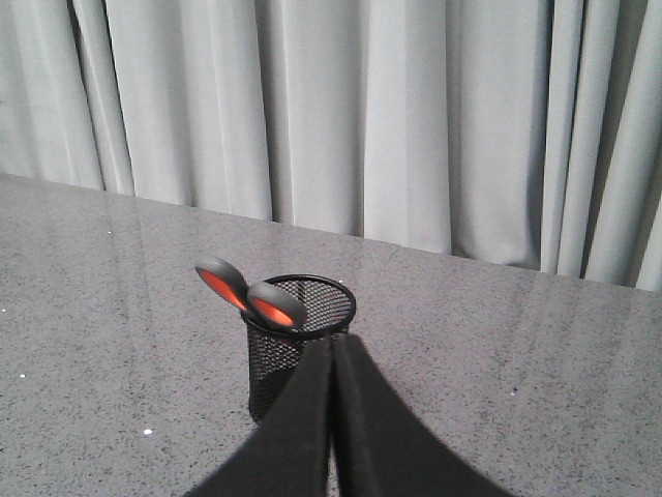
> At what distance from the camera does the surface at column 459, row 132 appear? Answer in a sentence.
The surface at column 459, row 132 lies at roughly 678 mm from the camera.
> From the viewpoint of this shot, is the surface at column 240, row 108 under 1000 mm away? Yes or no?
yes
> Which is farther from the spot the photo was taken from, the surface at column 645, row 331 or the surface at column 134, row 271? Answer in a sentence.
Of the surface at column 645, row 331 and the surface at column 134, row 271, the one sitting further away is the surface at column 134, row 271.
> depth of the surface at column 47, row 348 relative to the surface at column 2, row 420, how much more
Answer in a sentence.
Behind the surface at column 2, row 420, at a greater camera distance, sits the surface at column 47, row 348, by 88 mm.
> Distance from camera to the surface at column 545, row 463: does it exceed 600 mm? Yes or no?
no
